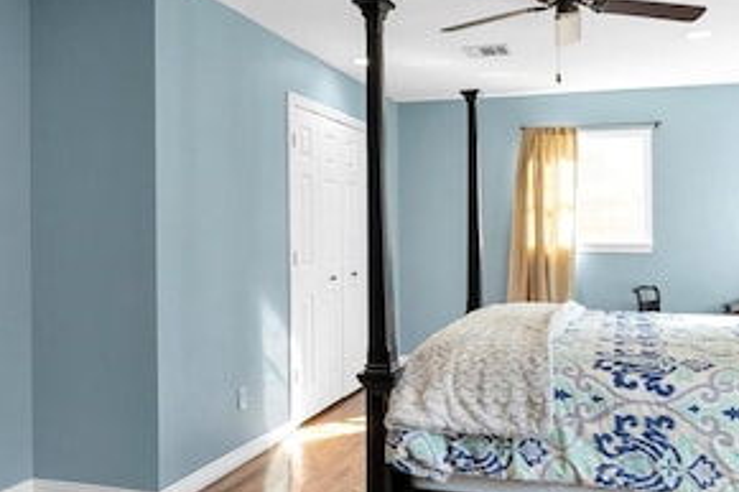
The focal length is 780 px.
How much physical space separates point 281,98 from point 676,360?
2939 mm

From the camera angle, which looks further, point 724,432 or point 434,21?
point 434,21

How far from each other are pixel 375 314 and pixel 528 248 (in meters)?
3.82

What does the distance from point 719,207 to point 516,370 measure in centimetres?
421

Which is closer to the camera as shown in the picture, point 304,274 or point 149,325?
point 149,325

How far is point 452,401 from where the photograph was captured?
264 cm

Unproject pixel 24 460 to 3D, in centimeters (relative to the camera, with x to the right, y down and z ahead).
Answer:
(-161, 101, 364)

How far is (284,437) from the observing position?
4701 mm

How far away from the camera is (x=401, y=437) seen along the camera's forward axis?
2695 mm

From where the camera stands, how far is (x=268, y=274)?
4.54 meters

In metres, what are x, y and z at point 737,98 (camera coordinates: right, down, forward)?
(2.84, -1.13, 6.04)

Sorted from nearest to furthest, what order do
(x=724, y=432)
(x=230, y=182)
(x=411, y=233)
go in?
1. (x=724, y=432)
2. (x=230, y=182)
3. (x=411, y=233)

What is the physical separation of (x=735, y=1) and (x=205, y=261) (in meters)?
2.97

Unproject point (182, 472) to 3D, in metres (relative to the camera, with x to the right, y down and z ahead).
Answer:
(-0.88, 1.07, 3.65)

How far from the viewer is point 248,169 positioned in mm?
4314

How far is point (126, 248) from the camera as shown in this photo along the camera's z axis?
3538 millimetres

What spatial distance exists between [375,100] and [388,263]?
599mm

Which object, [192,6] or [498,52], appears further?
[498,52]

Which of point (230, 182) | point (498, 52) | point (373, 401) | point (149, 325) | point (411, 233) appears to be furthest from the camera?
point (411, 233)

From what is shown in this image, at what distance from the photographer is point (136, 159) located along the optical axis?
3.53m

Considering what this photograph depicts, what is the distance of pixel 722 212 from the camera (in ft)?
19.9

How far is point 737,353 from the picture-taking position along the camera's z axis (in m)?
2.60

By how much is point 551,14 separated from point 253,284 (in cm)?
214
